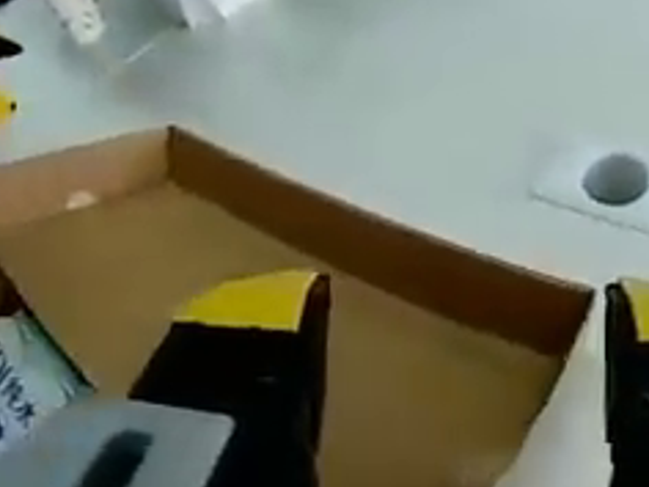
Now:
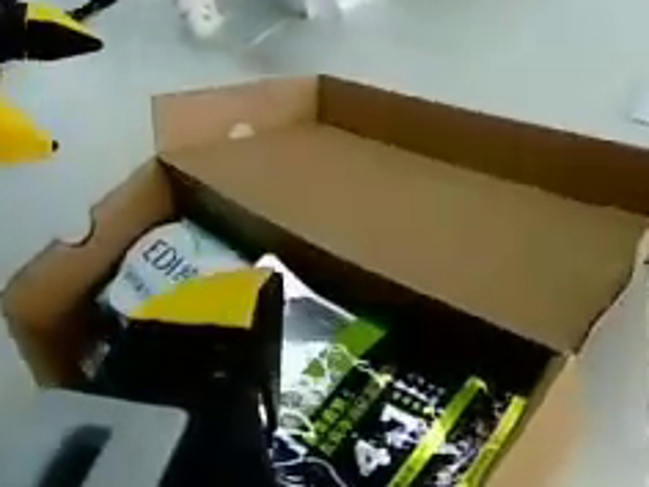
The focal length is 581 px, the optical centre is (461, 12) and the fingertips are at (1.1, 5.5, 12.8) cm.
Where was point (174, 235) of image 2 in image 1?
[5, 333]
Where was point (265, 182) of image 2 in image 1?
[92, 279]
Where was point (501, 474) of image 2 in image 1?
out of view
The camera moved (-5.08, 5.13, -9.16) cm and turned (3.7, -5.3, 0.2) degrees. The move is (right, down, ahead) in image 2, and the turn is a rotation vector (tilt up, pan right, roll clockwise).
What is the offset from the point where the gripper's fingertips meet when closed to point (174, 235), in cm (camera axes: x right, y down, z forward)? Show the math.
In image 1: (5, 333)
Lens distortion: too large to triangulate
Depth ≈ 30.4 cm
Right of the camera ≈ -17.5 cm
Down from the camera ≈ 13.6 cm
Offset = (right, down, depth) - fingertips = (-17.5, 13.6, 30.4) - (1.1, 5.5, 12.8) = (-18.6, 8.1, 17.6) cm
Between the fingers? no
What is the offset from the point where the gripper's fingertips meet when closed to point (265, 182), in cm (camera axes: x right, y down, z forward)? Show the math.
In image 1: (92, 279)
Lens distortion: too large to triangulate
Depth ≈ 31.4 cm
Right of the camera ≈ -11.4 cm
Down from the camera ≈ 9.9 cm
Offset = (right, down, depth) - fingertips = (-11.4, 9.9, 31.4) - (1.1, 5.5, 12.8) = (-12.5, 4.4, 18.6) cm
Between the fingers? no
